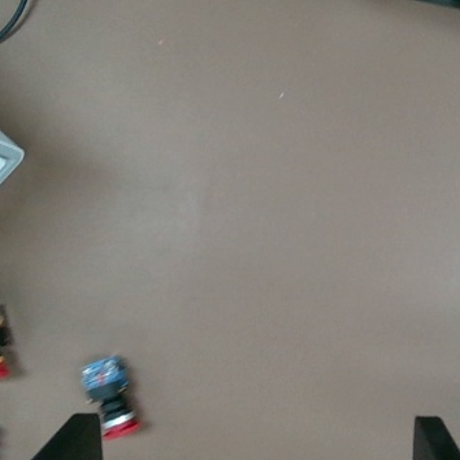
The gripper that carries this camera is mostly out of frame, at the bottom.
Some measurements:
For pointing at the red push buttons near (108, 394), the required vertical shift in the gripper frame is down.
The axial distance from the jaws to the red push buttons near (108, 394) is 345 millimetres.
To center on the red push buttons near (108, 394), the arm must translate left.
